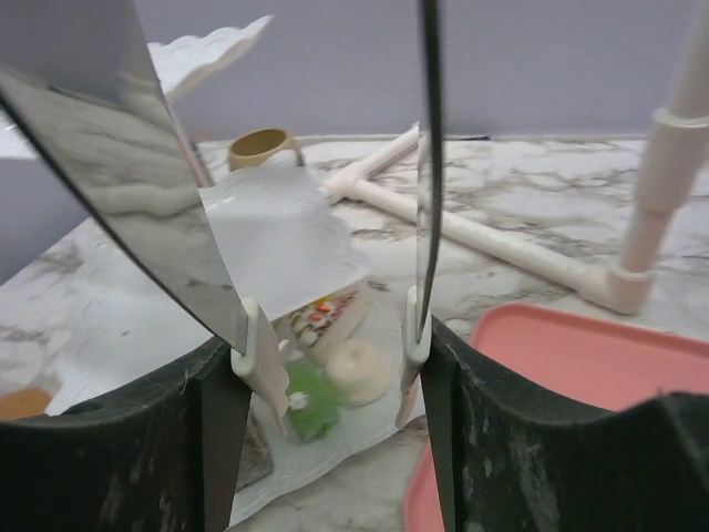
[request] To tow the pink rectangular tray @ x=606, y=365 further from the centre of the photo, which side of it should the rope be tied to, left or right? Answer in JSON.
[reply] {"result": "right"}
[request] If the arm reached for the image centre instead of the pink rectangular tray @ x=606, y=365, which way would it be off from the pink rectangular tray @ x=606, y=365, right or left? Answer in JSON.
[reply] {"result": "left"}
